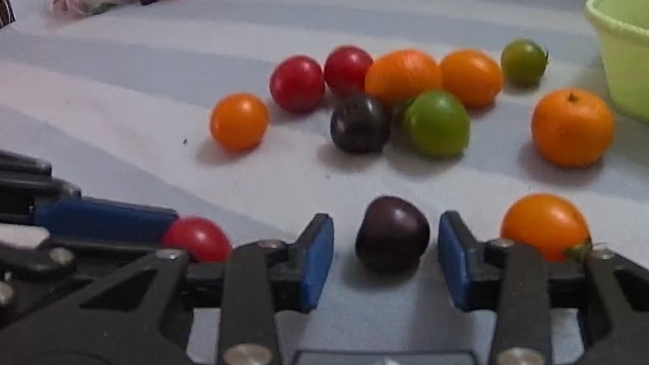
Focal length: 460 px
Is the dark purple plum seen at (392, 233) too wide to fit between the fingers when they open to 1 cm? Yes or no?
yes

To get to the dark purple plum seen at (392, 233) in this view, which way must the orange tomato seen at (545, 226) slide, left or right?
left

